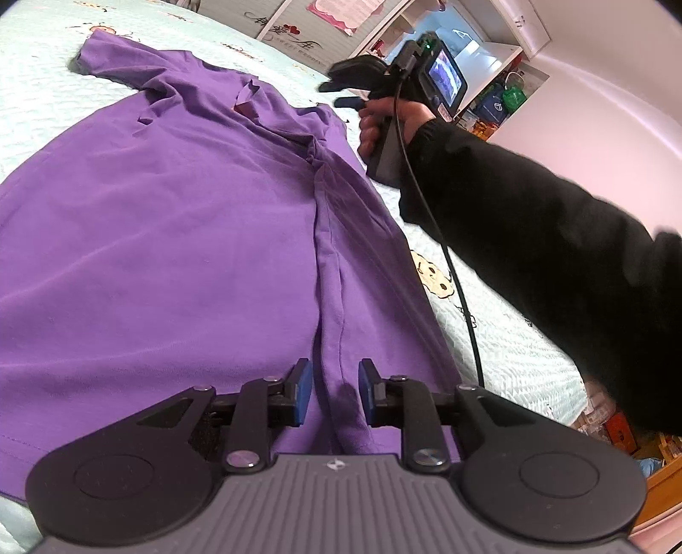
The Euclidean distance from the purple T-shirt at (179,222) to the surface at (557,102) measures 115.0 in.
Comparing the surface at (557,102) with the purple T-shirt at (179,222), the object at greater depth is the surface at (557,102).
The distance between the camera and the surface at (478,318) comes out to 15.3 in.
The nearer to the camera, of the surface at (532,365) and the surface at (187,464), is the surface at (187,464).
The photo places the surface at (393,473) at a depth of 2.2 in.
